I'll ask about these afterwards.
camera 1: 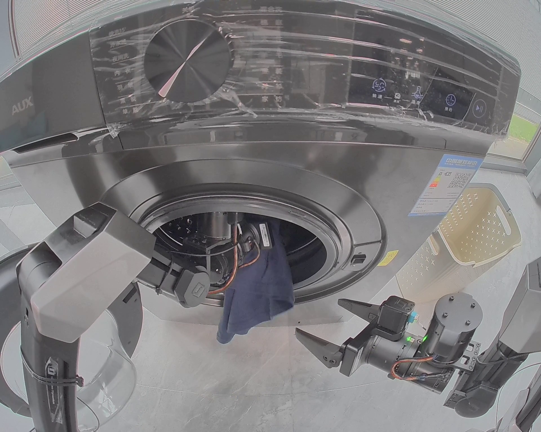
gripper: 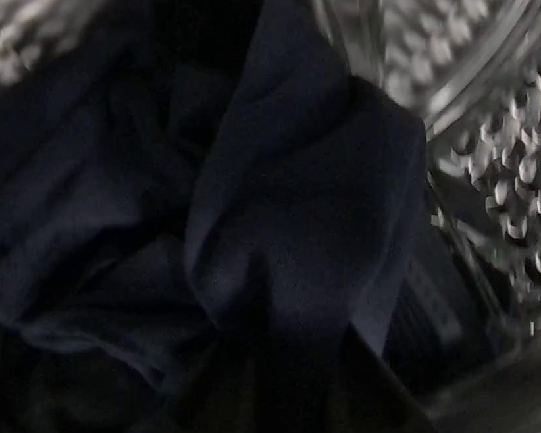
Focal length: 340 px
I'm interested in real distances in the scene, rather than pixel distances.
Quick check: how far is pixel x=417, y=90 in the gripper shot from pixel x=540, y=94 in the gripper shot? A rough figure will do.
10 centimeters
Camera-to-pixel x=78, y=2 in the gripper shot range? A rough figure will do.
16 centimeters
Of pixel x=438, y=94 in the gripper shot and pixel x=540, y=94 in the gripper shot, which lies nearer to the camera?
Pixel x=540, y=94 in the gripper shot
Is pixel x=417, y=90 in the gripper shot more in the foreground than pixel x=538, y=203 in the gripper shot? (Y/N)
N
